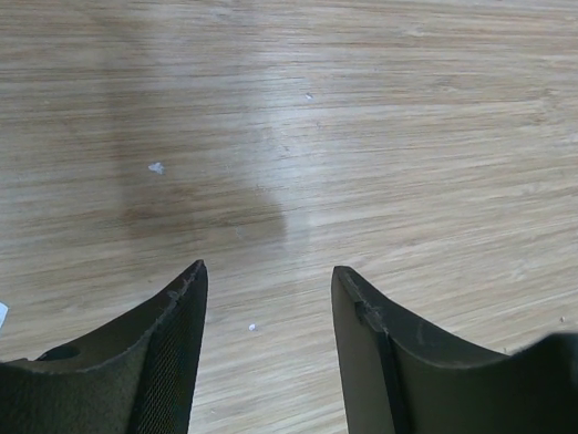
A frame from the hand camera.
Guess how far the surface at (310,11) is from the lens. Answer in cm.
14.3 centimeters
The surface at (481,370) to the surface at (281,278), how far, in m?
0.133 meters
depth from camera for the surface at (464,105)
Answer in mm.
181 millimeters
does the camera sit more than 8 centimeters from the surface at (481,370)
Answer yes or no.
no
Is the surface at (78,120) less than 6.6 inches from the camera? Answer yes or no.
yes
